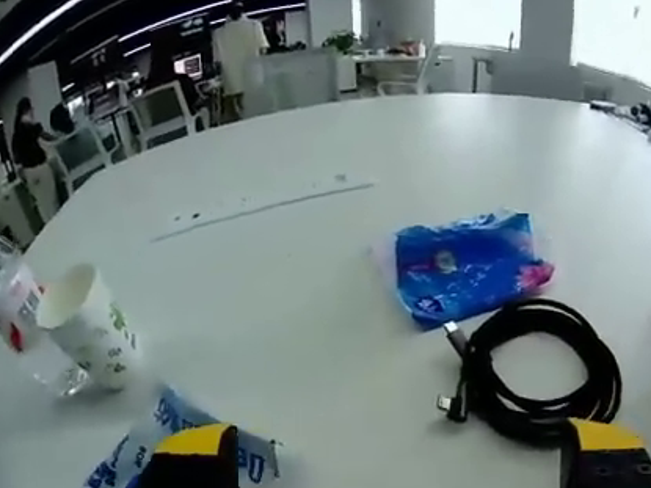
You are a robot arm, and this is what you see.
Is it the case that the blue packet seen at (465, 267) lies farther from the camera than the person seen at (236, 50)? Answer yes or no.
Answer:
no
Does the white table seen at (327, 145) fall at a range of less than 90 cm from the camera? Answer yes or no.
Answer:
yes
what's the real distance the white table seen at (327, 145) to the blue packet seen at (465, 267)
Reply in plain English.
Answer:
39.4 cm
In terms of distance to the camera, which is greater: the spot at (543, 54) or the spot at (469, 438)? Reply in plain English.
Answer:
I think the spot at (543, 54).
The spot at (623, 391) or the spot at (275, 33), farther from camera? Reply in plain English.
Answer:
My answer is the spot at (275, 33).
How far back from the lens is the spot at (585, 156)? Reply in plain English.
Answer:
The depth is 46.1 cm.
